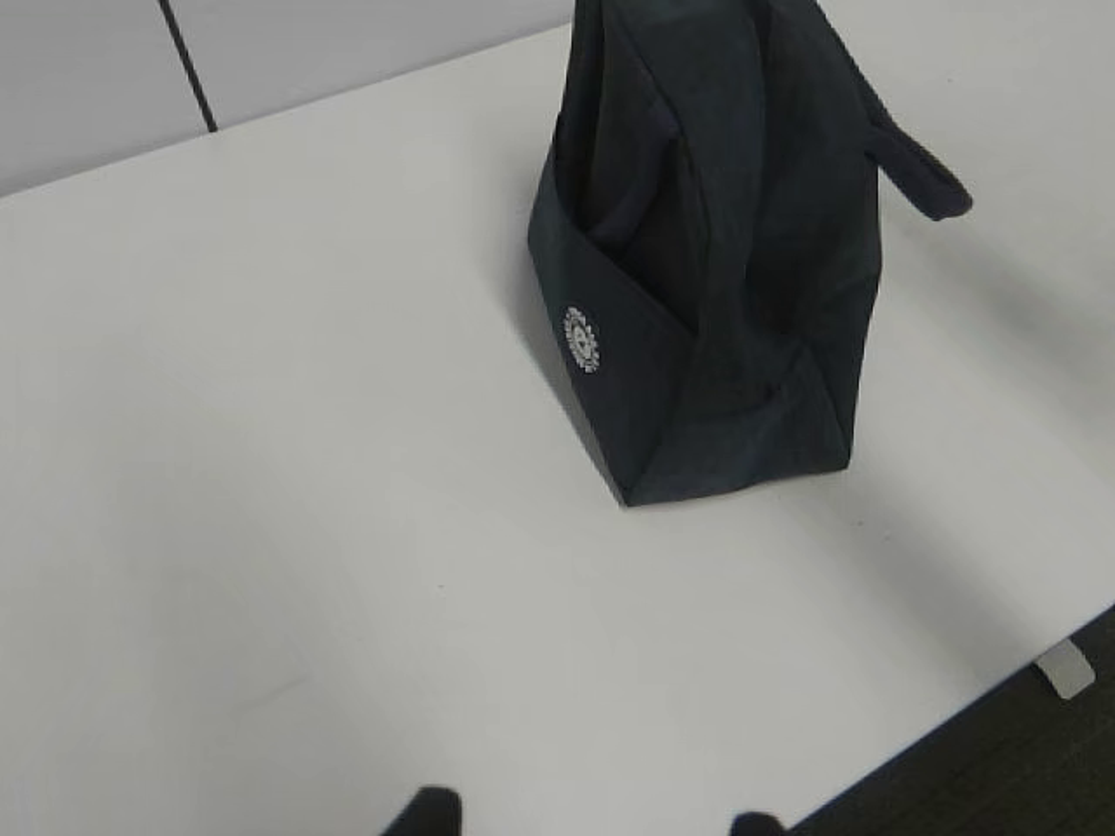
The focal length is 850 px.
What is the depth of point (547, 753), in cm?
35.6
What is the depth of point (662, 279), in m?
0.360
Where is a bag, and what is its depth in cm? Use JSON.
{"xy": [706, 216], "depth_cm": 32.6}
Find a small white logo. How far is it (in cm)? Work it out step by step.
Position in the image: (579, 331)
Endpoints: (570, 306), (592, 371)
Apparent size = √((592 − 570)² + (371 − 306)²) = 69 px
True size ≈ 3.3 cm
Depth = focal length × true size ÷ apparent size = 850 × 3.3 ÷ 69 = 40.7 cm
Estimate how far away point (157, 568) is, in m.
0.406
